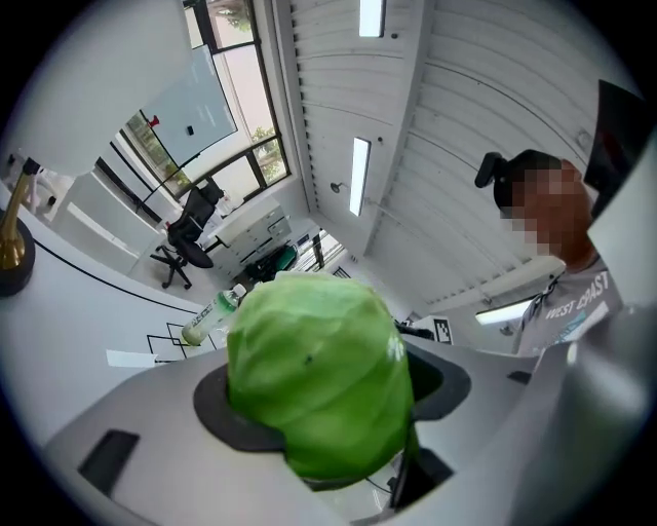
How far is the spot at column 385, row 263 from where the picture was taken in feet? Format: JSON
=> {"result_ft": 10.7}
How far does the spot at column 269, row 161 lie from the point of view of this shot in feet? Format: JSON
=> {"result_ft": 8.4}
Is the spot at column 324, row 142 set back farther from the camera than the spot at column 297, row 152? Format: JSON
=> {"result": false}
